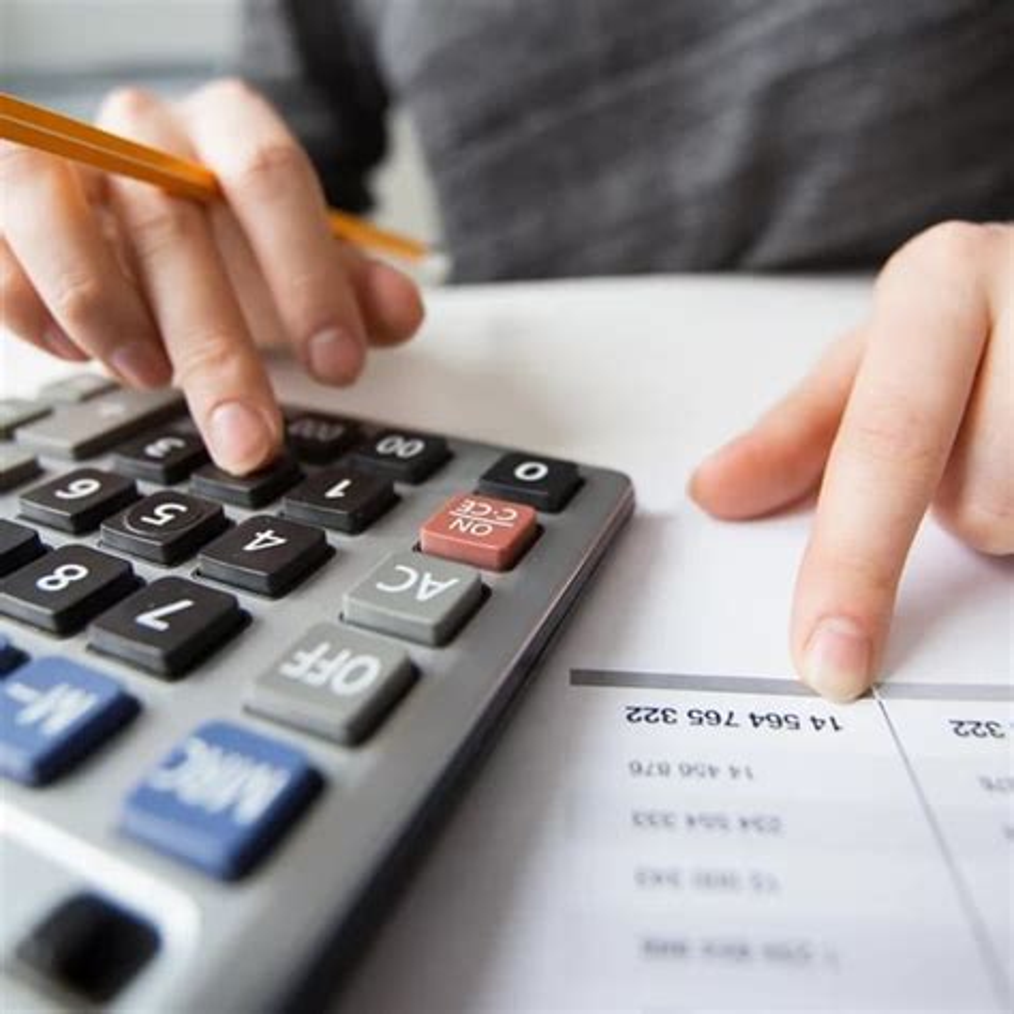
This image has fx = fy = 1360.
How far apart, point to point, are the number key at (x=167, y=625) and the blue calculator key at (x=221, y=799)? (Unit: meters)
~0.027 meters
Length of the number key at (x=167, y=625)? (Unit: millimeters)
~17 millimeters
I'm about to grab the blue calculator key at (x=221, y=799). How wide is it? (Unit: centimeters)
~1.4 centimeters
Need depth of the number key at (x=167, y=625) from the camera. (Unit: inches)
~5.9 inches
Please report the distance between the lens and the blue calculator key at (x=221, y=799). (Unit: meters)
~0.130 meters
